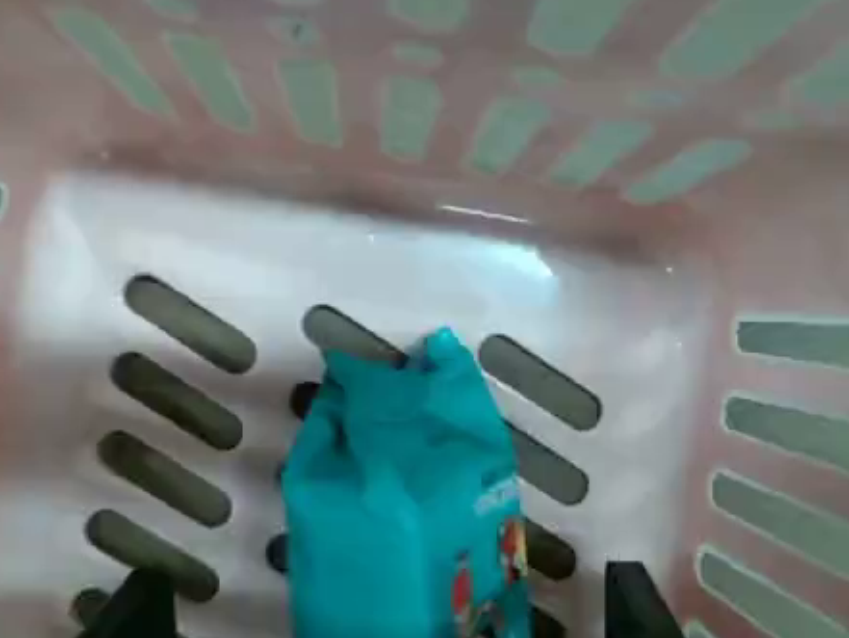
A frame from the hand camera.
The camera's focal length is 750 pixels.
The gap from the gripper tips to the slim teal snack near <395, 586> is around 30 mm.
